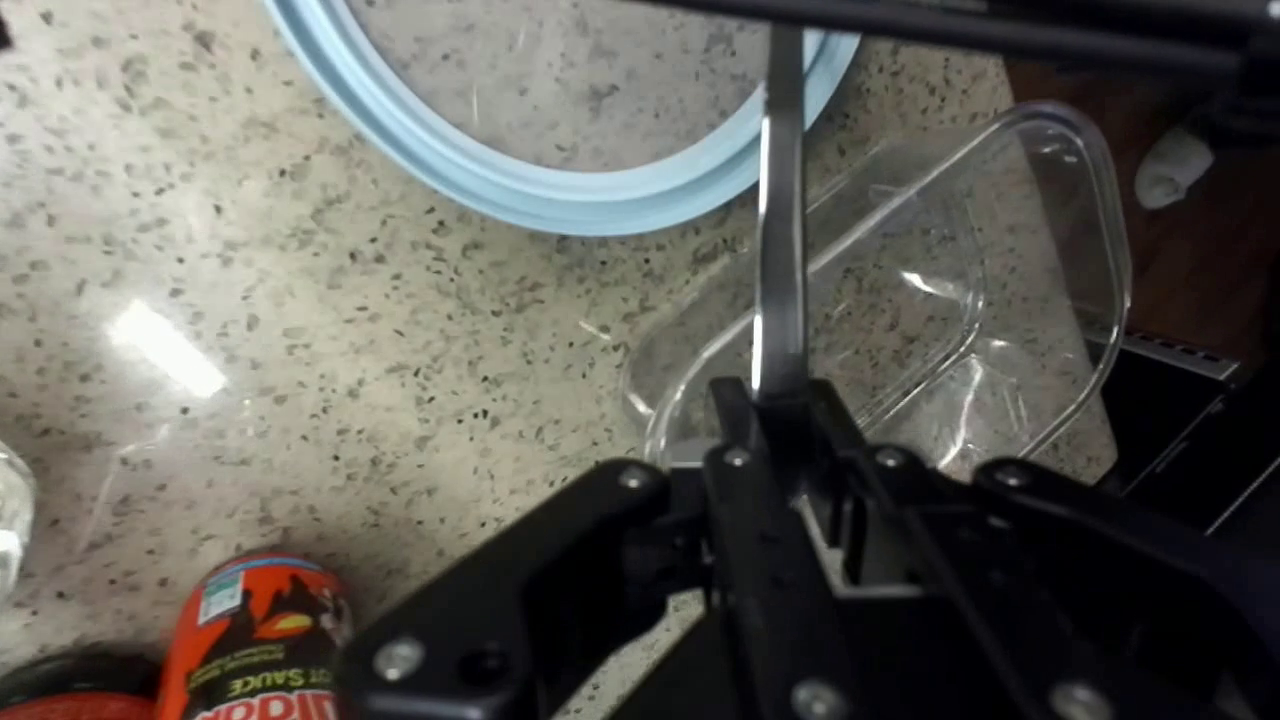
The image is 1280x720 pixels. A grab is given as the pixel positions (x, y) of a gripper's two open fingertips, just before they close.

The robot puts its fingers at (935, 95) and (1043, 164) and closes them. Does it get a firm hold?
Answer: No

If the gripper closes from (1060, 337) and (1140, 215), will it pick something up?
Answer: No

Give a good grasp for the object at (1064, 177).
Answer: [[992, 273], [1073, 94]]

